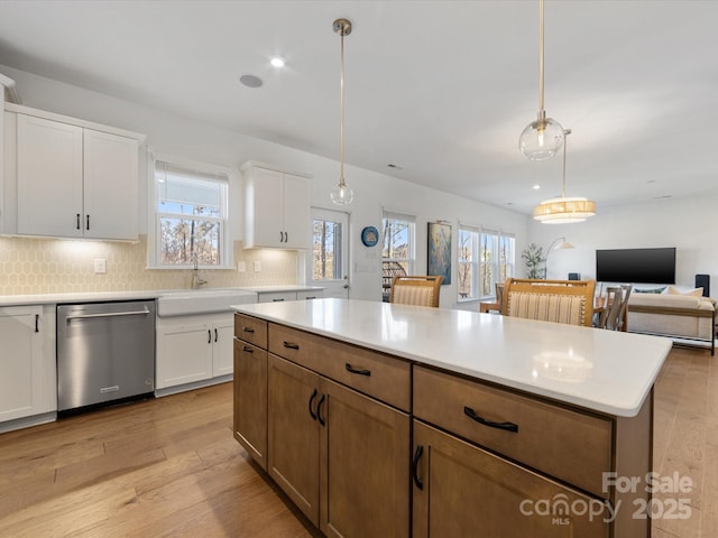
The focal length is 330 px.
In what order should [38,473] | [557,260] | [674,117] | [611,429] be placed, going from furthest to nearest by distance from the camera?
[557,260] > [674,117] > [38,473] > [611,429]

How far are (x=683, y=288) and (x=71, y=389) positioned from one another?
10.6 meters

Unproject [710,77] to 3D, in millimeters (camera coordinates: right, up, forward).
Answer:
(2896, 1575, 2719)

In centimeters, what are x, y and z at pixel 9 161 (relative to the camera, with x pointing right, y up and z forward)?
(-263, 81, 249)

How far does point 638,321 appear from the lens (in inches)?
206

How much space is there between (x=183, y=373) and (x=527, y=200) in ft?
24.6

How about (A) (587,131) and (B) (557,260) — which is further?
(B) (557,260)

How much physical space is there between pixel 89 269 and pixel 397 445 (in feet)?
10.9

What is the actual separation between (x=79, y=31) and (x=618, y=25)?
3.59 meters

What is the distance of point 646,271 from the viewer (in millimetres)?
7777

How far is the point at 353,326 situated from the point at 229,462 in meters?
1.36

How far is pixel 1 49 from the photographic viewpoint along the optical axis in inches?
96.6

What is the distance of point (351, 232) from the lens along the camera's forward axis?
16.6ft

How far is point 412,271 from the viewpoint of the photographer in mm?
6094

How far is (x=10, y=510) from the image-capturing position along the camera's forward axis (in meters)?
1.64

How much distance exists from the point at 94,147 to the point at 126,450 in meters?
2.45

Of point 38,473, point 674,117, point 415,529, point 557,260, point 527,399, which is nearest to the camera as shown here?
point 527,399

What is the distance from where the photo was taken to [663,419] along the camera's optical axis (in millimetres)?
2654

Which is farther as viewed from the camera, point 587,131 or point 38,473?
point 587,131

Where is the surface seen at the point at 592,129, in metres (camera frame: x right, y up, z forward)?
(2.62, 1.57, 3.70)

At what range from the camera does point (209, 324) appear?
127 inches

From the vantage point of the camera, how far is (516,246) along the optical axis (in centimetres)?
917

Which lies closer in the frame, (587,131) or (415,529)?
(415,529)
